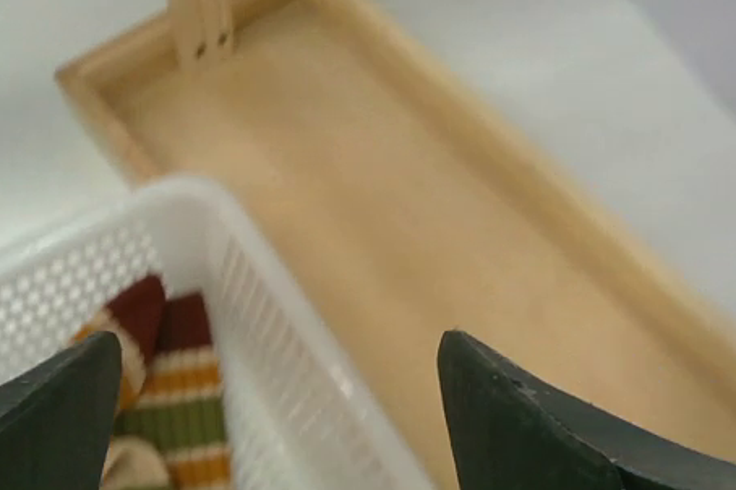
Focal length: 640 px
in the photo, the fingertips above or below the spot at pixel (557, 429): above
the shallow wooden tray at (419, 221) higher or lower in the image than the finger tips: higher
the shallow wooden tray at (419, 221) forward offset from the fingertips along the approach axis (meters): 0.25
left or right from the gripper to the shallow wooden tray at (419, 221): right
